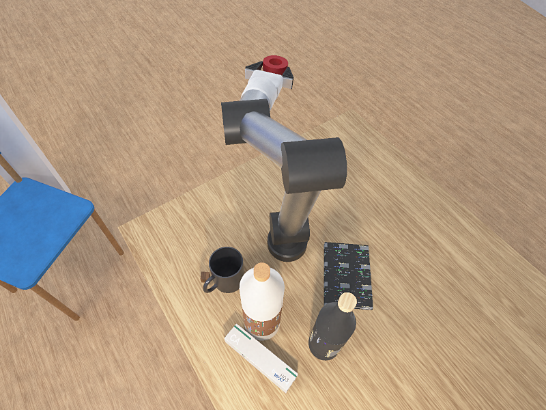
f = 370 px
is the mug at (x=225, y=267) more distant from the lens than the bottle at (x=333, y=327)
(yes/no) yes
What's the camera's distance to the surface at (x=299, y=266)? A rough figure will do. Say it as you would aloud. one hundred one centimetres
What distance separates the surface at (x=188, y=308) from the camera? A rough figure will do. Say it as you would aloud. ninety-three centimetres
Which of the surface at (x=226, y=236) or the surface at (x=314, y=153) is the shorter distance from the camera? the surface at (x=314, y=153)
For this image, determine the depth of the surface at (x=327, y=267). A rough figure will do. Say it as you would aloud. ninety-nine centimetres
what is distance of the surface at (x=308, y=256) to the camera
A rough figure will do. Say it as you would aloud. one hundred two centimetres
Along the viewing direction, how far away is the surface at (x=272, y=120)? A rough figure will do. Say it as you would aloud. sixty-eight centimetres
